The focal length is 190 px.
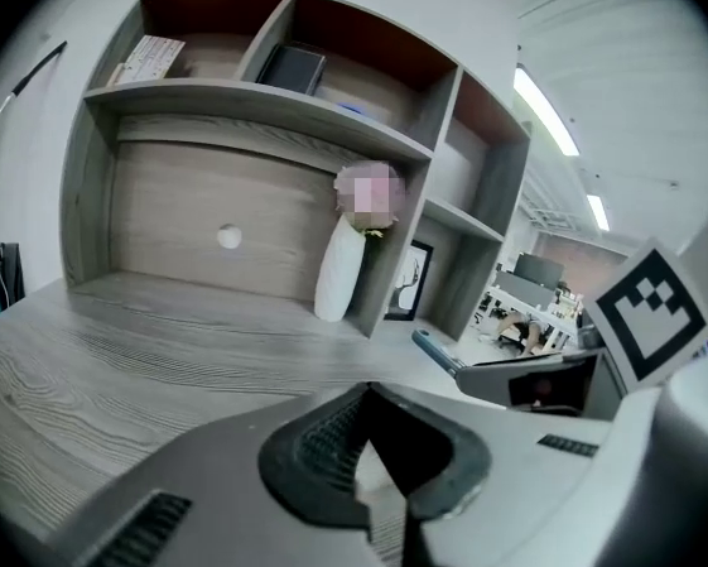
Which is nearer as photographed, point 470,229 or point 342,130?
point 342,130

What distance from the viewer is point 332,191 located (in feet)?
1.197

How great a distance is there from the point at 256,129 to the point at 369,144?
0.202 metres

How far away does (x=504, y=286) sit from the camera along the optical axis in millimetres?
2020

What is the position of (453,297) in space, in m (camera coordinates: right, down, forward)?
(0.267, 0.036, 0.472)

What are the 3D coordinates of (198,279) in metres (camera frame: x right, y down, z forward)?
(-0.328, -0.010, 0.345)

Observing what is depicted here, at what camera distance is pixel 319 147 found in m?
0.309

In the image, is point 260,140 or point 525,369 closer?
point 525,369

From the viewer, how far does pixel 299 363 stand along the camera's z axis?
0.794 ft

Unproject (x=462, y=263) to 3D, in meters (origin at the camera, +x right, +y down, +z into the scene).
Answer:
(0.289, -0.056, 0.464)

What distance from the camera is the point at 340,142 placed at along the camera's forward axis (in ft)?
0.978

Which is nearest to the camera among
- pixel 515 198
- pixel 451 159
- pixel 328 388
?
pixel 328 388

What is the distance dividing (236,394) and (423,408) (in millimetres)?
193

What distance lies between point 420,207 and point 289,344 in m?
0.294

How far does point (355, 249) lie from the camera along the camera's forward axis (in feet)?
1.101

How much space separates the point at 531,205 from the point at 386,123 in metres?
4.897

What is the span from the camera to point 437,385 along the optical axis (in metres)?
0.263

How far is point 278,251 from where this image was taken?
0.378 m

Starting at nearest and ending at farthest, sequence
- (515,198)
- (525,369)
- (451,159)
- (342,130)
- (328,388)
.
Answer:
(525,369) → (328,388) → (342,130) → (515,198) → (451,159)

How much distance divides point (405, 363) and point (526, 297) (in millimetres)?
2349

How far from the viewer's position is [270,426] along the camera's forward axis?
0.194ft

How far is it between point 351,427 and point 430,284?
47.7 centimetres

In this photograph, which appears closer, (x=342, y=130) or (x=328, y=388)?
(x=328, y=388)
